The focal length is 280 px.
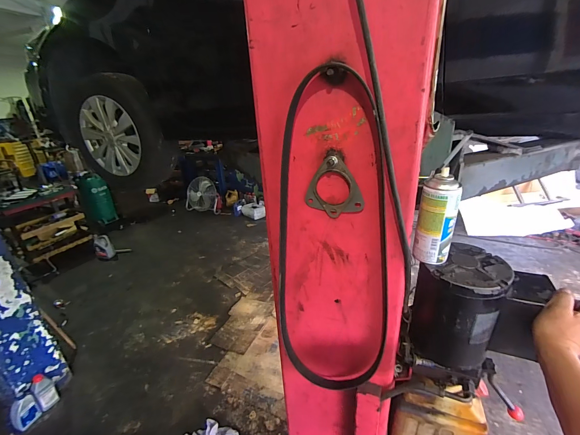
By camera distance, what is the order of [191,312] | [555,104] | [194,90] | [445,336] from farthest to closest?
1. [191,312]
2. [194,90]
3. [555,104]
4. [445,336]

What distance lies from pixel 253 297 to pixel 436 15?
2604 mm

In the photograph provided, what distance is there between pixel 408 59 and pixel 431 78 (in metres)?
0.047

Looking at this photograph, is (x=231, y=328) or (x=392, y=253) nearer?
(x=392, y=253)

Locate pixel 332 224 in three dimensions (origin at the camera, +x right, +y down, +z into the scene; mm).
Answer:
(81, 13, 542)

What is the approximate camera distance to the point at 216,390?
1.880 meters

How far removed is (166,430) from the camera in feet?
5.484

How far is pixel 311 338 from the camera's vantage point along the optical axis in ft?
2.252

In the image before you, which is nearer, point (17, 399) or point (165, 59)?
point (165, 59)

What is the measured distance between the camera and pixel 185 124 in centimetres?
162.0

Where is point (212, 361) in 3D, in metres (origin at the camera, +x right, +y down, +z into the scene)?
(-0.572, 1.064, 2.101)

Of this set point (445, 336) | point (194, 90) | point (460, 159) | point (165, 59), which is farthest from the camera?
point (194, 90)

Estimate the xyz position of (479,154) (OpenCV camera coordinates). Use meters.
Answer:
(0.525, -0.174, 0.789)

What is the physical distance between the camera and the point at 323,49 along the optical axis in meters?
0.432

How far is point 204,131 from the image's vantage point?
5.648 ft

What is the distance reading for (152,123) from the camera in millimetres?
1528

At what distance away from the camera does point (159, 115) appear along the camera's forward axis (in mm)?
1485

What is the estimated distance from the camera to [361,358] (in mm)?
657

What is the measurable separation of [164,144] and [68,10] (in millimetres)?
1038

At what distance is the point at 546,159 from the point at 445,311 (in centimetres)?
70.7

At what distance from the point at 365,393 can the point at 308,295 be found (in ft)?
0.873

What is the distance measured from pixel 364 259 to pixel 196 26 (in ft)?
5.237

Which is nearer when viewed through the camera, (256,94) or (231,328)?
(256,94)
